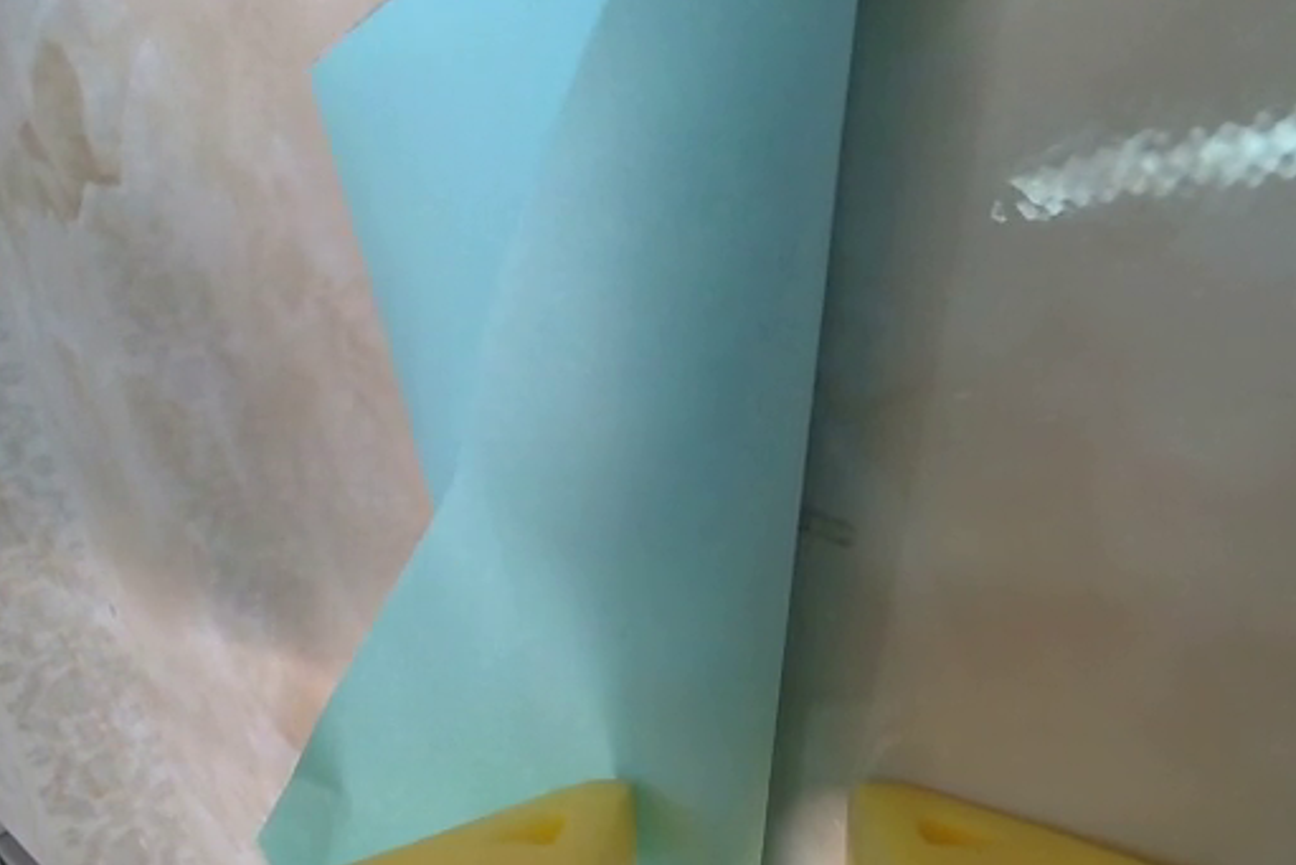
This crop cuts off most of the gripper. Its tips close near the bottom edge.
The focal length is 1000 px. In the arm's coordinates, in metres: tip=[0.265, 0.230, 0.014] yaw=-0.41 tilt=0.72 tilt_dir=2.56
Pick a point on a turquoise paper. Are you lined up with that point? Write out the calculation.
Turquoise paper: at (582, 128)
Spot straight below the gripper: (786, 794)
Offset right in the image ≈ -0.017 m
Offset up in the image ≈ 0.062 m
Image right, in the arm's axes = (cos(yaw), sin(yaw)) = (cos(-0.41), sin(-0.41)) = (0.917, -0.399)
Image up, in the arm's axes = (-sin(yaw), cos(yaw)) = (0.399, 0.917)
Move = offset right × image right + offset up × image up = -0.017 × (0.917, -0.399) + 0.062 × (0.399, 0.917) = (0.009, 0.064) m
Goal = tip + move = (0.265, 0.230) + (0.009, 0.064) = (0.274, 0.294) m
Distance to move = √(0.009² + 0.064²) = 0.065 m
Lined up (within 0.02 m)? 0.065 ≥ 0.02, so no
